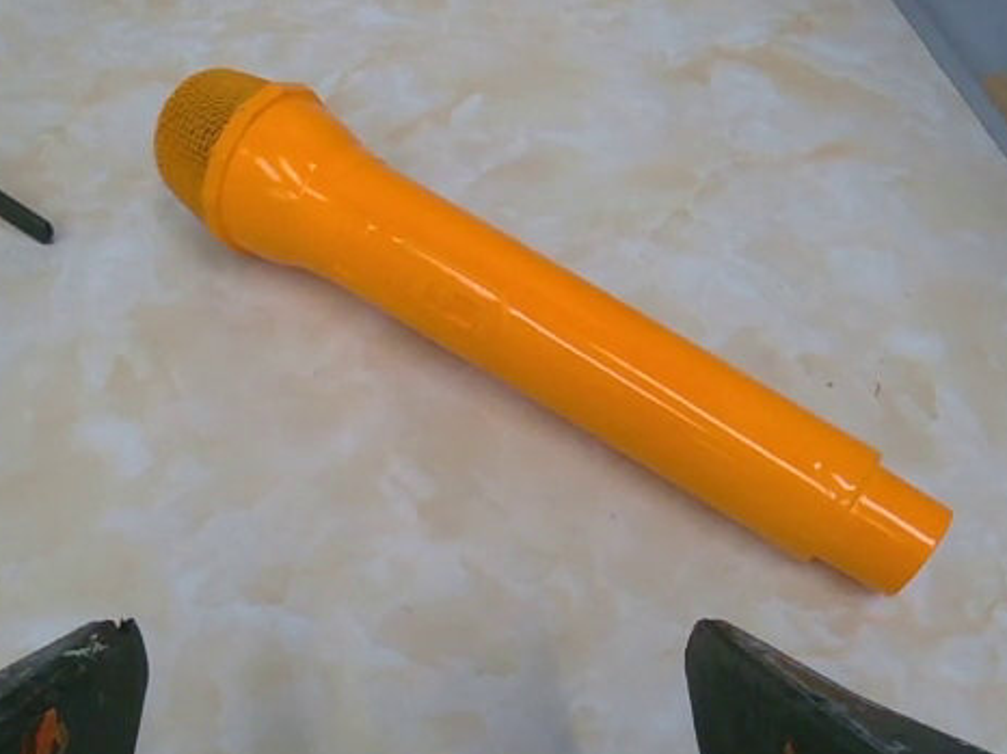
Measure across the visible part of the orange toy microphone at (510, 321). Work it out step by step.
Real size: about 23.0 cm
Endpoints: (165, 102), (912, 577)
Size in the image = sqrt((912 - 165)^2 + (577 - 102)^2) = 885 px
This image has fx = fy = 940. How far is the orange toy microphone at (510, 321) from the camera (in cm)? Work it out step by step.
Distance from the camera = focal length * real size / size in the image = 940 * 23.0 / 885 = 24.4 cm
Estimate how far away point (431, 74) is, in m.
0.336
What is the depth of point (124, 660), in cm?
14.0
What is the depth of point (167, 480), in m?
0.245
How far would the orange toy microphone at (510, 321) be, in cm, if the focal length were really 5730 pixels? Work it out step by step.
Distance from the camera = focal length * real size / size in the image = 5730 * 23.0 / 885 = 148.9 cm
